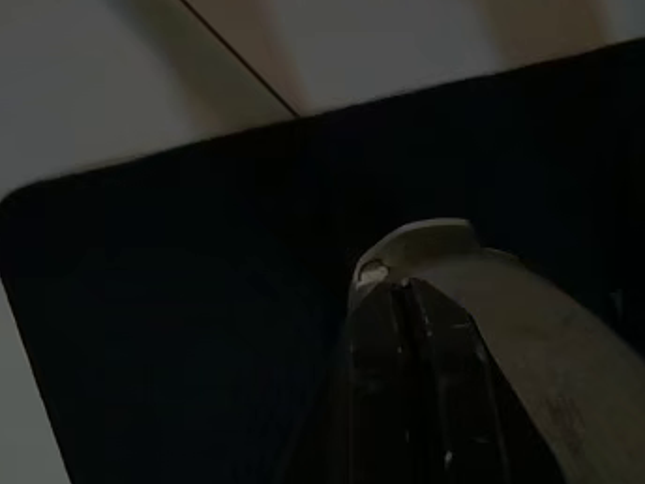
Please report the distance between the lens and the spot at <57, 175>.

63.7 cm.

Depth reading at the spot at <15, 462>?

66.3 cm.

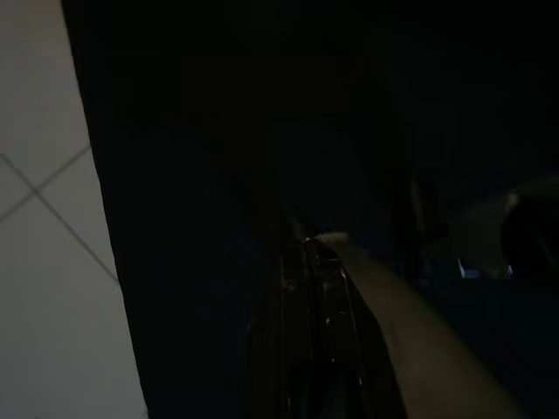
Please report the distance between the lens and the spot at <65, 239>.

64.2 cm.

Depth reading at the spot at <65, 231>?

64.2 cm.

